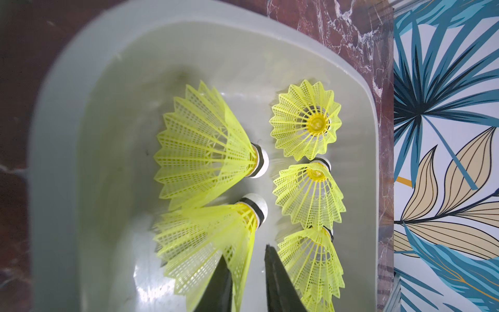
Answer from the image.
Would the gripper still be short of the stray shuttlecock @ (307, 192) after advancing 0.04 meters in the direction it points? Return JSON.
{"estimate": true}

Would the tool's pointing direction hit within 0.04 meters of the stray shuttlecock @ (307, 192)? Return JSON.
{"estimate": false}

